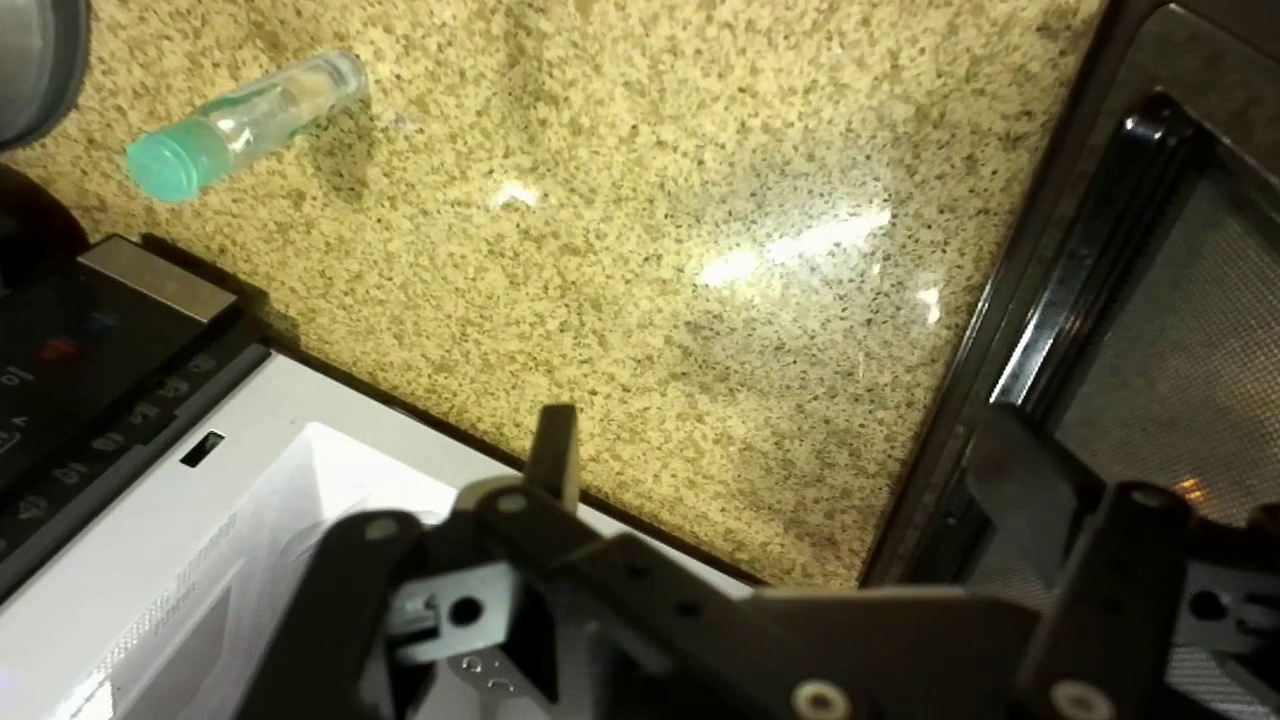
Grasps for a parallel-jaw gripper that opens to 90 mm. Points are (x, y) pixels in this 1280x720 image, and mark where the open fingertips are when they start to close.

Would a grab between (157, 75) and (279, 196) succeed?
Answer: Yes

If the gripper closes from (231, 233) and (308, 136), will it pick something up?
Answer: No

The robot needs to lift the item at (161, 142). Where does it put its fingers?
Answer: [[177, 77], [262, 196]]

